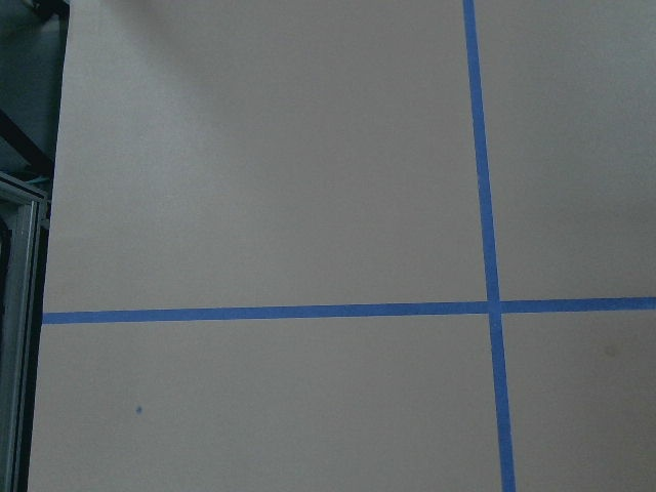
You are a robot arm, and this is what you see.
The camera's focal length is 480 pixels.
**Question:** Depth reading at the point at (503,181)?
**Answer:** ~411 millimeters

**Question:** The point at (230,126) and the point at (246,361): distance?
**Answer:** ~216 millimeters

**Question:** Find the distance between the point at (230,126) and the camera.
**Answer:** ~448 millimeters

